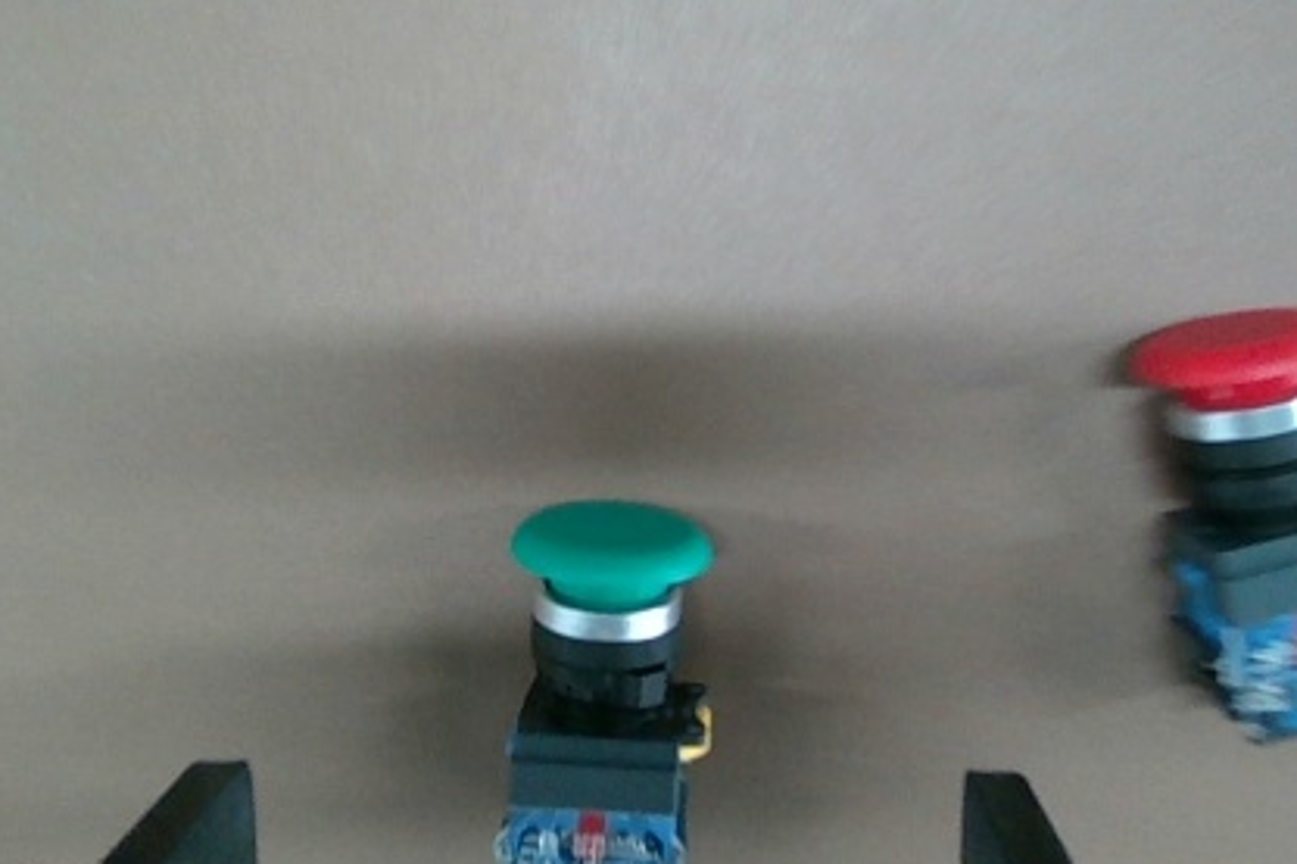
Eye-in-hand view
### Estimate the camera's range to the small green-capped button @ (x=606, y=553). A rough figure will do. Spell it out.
Twenty-three centimetres

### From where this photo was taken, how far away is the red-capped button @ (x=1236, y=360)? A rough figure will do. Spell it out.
Twenty-two centimetres

